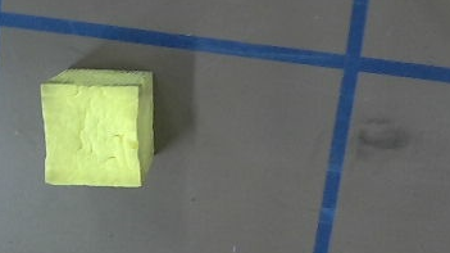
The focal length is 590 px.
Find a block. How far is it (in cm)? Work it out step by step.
Location: (98, 111)
Endpoints: (97, 69), (97, 185)
Size in the image = 185 − 69 = 116 px
True size ≈ 7.5 cm
Distance = focal length × true size ÷ size in the image = 590 × 7.5 ÷ 116 = 38.1 cm
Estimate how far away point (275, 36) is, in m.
0.396
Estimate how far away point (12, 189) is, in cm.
42.4
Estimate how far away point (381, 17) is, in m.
0.389
